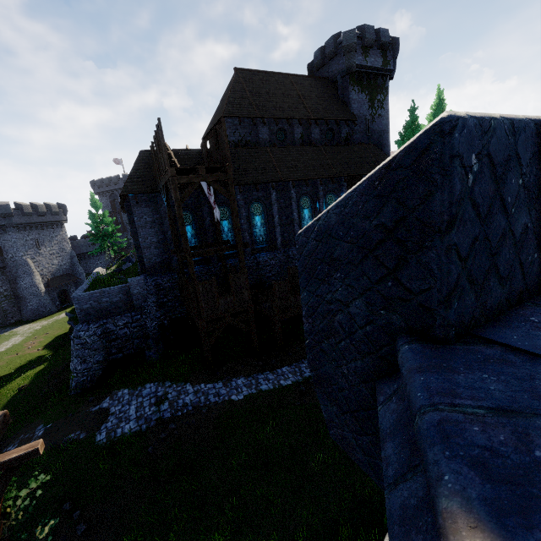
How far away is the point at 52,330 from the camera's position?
1378 inches

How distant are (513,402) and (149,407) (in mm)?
15544

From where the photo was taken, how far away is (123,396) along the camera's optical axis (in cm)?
1432

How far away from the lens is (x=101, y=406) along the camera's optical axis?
1419 cm

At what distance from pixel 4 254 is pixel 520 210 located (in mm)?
56061

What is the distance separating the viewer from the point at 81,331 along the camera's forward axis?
1712 cm

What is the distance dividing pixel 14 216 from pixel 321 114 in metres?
44.6

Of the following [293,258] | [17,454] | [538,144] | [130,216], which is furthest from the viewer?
[293,258]

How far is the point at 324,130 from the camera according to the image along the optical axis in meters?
28.5

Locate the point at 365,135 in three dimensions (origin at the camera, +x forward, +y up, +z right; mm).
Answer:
(31094, 15498, 10931)

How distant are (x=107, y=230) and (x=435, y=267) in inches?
1534

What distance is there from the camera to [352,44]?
27.6 metres

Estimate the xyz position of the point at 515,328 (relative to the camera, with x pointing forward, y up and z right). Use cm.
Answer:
(130, -28, 117)

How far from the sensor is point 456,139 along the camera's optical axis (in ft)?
3.49

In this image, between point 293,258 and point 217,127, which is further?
point 293,258

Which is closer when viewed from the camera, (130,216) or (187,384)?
(187,384)

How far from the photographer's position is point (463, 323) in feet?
4.20

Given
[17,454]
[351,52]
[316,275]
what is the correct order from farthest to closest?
1. [351,52]
2. [17,454]
3. [316,275]

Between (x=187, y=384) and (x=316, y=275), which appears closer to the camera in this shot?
(x=316, y=275)

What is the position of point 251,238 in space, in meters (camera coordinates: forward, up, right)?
(23.23, 2.72, -1.63)

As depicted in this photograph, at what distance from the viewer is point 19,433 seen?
1518 cm

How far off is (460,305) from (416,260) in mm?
280

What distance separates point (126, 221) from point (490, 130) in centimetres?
7514
